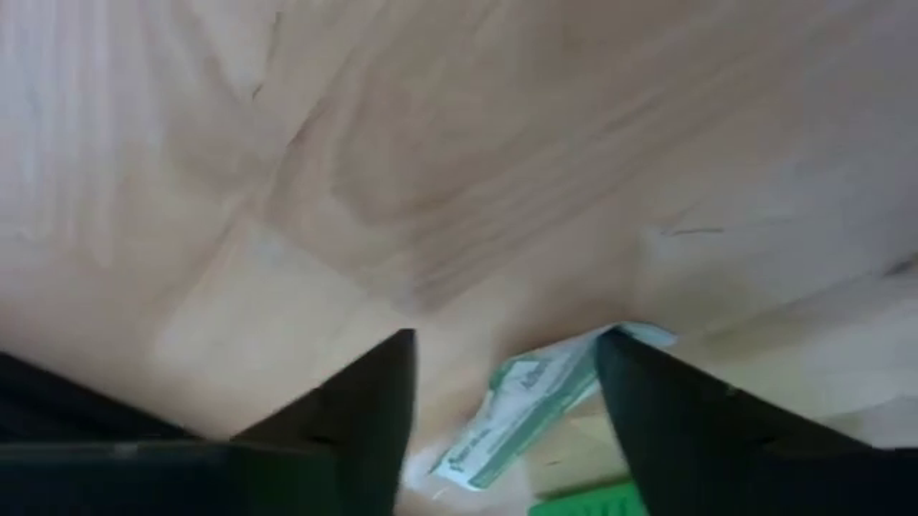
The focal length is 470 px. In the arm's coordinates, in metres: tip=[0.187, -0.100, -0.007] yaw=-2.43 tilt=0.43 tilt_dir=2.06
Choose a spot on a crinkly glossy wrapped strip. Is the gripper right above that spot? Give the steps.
Crinkly glossy wrapped strip: pixel (524, 409)
Spot straight below the gripper: (505, 343)
Error right in the image ≈ 0.007 m
Error up in the image ≈ -0.024 m
Image right, in the arm's axes = (cos(yaw), sin(yaw)) = (cos(-2.43), sin(-2.43)) = (-0.757, -0.653)
Image up, in the arm's axes = (-sin(yaw), cos(yaw)) = (0.653, -0.757)
Move = error right × image right + error up × image up = 0.007 × (-0.757, -0.653) + (-0.024) × (0.653, -0.757) = (-0.021, 0.014) m
New position = tip + move = (0.187, -0.100) + (-0.021, 0.014) = (0.166, -0.086) m
Distance to move = √((-0.021)² + 0.014²) = 0.025 m
Lined up (within 0.02 m)? 0.025 ≥ 0.02, so no
